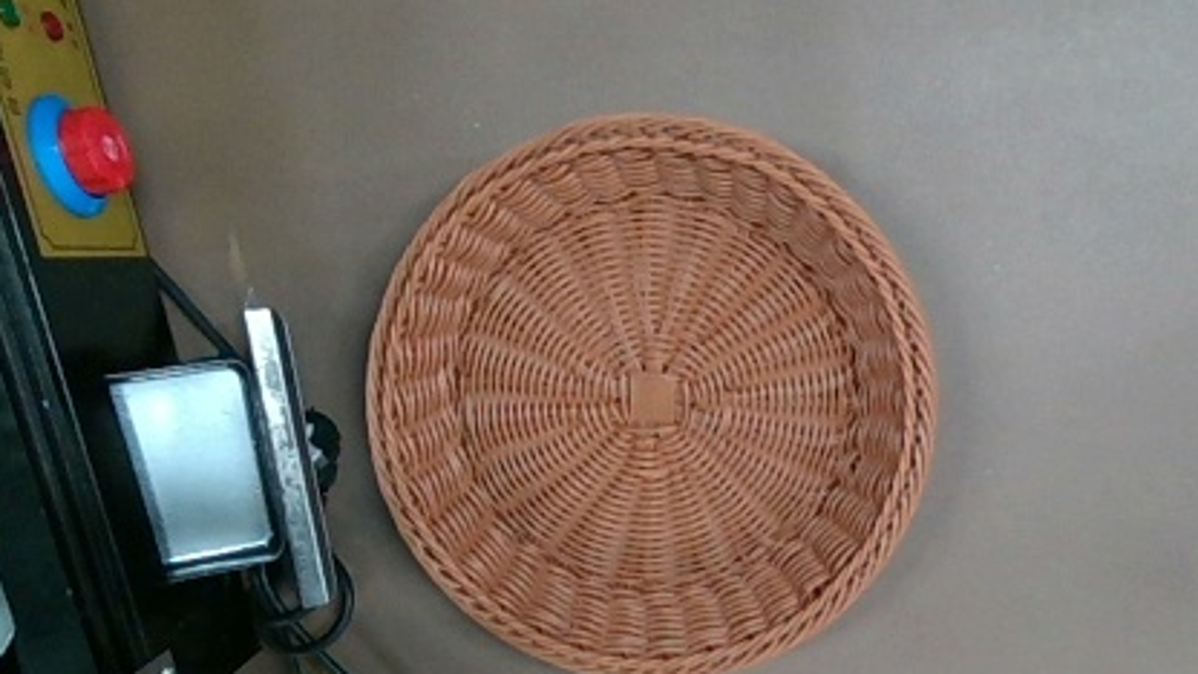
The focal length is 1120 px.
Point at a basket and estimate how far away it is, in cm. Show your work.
Position in the image: (655, 398)
Edge pixels: (370, 398), (934, 398)
Size in pixels = 934 - 370 = 564 px
Real size ≈ 28.9 cm
Depth = focal length · real size / size in pixels = 1120 · 28.9 / 564 = 57.4 cm
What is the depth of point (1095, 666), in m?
0.658
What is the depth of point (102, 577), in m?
0.516
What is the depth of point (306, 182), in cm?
60.6
